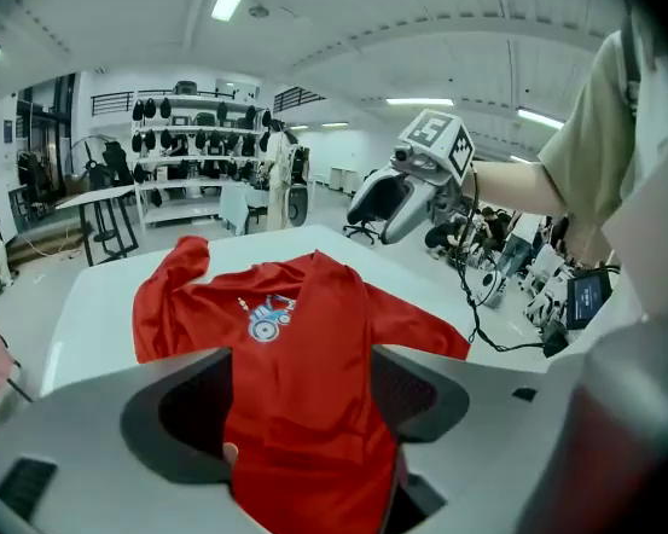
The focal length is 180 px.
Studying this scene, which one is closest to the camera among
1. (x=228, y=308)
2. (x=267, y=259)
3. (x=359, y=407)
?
(x=359, y=407)

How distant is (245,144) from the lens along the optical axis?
7.448 feet

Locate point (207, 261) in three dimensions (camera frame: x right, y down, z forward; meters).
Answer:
(-0.290, -0.010, 0.359)

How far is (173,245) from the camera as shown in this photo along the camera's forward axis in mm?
1702

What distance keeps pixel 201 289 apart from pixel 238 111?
3.36 meters

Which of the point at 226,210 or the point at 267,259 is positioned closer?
the point at 267,259

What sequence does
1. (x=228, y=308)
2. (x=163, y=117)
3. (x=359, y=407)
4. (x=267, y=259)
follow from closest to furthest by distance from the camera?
(x=359, y=407), (x=228, y=308), (x=267, y=259), (x=163, y=117)

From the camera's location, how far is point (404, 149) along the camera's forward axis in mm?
223

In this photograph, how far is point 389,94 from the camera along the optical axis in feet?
10.01

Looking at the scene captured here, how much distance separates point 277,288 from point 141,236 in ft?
9.45

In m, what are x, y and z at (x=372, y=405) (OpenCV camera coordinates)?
(0.050, 0.165, 0.191)

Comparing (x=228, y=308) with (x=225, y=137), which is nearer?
(x=228, y=308)

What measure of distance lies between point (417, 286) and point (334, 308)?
269 millimetres

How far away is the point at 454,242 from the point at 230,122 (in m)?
4.11

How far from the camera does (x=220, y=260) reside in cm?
39.1

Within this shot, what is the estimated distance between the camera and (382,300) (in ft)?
1.16

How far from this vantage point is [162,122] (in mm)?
1341

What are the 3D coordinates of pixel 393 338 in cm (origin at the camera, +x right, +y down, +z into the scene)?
(9.6, 11.5, 28.3)

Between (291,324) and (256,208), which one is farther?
(256,208)

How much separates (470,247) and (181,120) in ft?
16.88

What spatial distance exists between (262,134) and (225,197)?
4.166 feet

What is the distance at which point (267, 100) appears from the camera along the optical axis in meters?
2.47

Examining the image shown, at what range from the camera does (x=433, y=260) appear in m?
2.95
